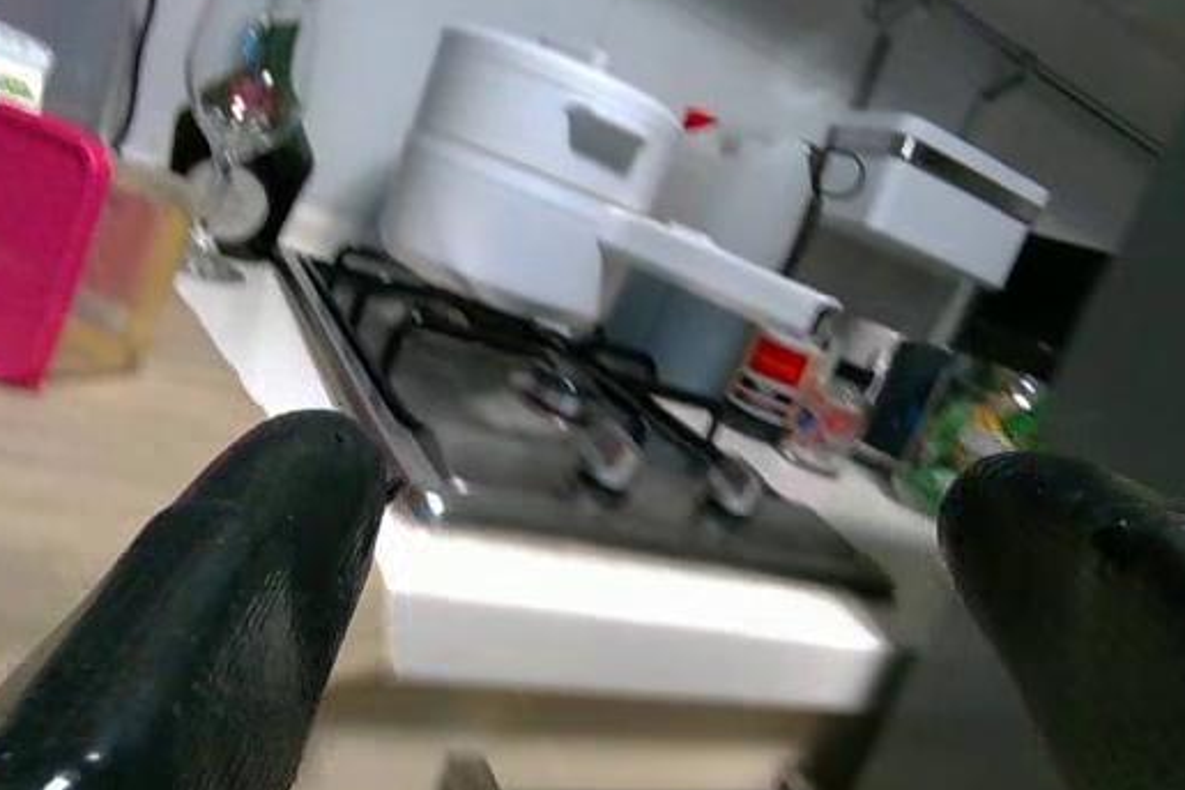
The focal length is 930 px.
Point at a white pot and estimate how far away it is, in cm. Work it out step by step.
Location: (541, 107)
Endpoints: (433, 66), (670, 153)
Span in the image = sqrt((670 - 433)^2 + (153 - 66)^2) = 252 px
True span ≈ 17.5 cm
Depth = focal length * true span / span in the image = 930 * 17.5 / 252 = 64.6 cm
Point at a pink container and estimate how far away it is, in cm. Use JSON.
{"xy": [21, 187], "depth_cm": 31.6}
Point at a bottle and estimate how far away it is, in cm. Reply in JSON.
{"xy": [270, 180], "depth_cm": 65.8}
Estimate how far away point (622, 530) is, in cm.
40.8
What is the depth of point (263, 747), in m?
0.07
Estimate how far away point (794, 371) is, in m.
0.79
